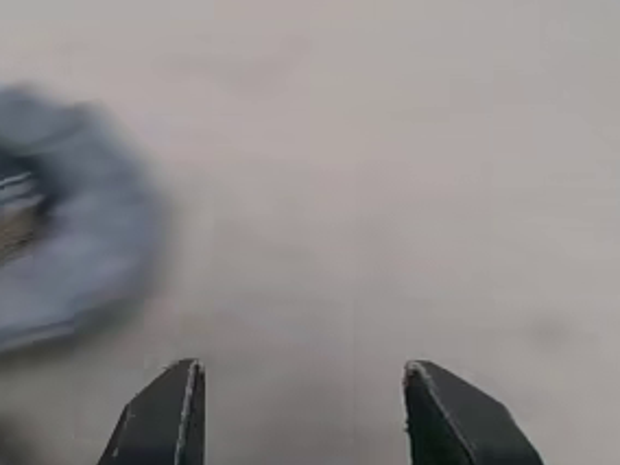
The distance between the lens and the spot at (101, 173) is 16.2 centimeters.
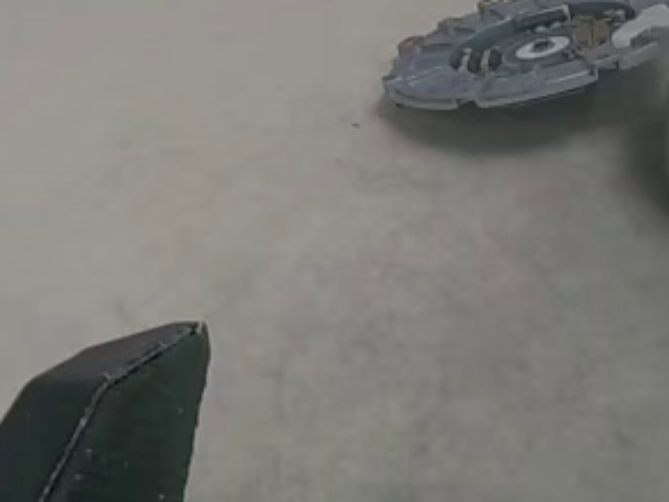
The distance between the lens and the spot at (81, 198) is 20.5 centimeters.
